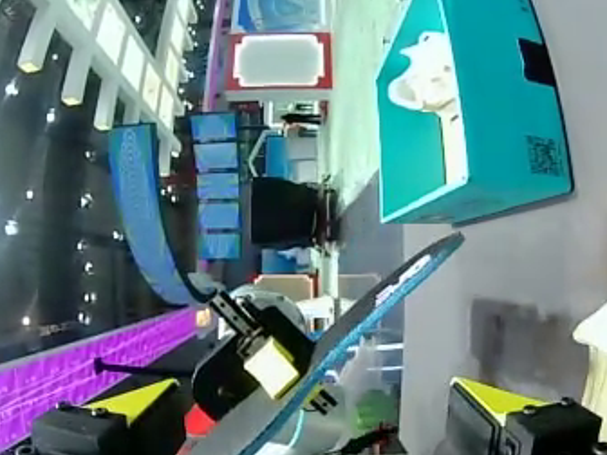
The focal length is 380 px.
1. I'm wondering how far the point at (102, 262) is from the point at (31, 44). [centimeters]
approximately 492.3 centimeters
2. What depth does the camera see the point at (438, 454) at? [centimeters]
approximately 68.6 centimeters
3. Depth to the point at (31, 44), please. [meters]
approximately 4.776 meters
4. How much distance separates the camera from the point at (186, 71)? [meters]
approximately 8.355 meters
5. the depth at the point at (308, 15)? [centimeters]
approximately 736.9 centimeters
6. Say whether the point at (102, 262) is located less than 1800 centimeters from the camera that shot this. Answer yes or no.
yes
